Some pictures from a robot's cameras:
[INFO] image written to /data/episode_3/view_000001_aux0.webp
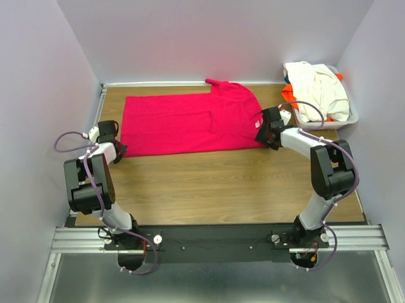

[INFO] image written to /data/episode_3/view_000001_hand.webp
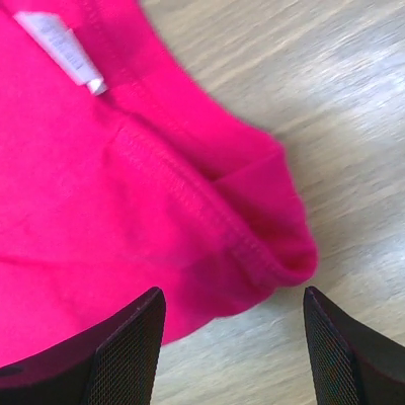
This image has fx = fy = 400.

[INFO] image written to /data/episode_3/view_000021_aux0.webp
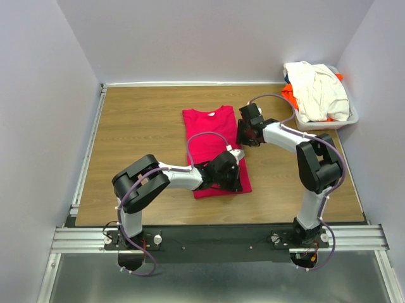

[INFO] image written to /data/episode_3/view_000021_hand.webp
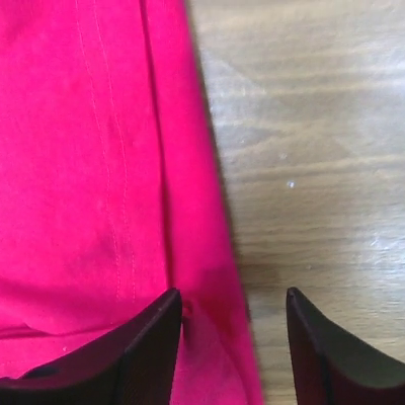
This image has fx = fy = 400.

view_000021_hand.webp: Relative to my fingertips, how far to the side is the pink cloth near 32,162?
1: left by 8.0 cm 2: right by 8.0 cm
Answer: 1
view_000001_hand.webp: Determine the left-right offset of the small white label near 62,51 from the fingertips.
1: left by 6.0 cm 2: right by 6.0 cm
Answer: 1
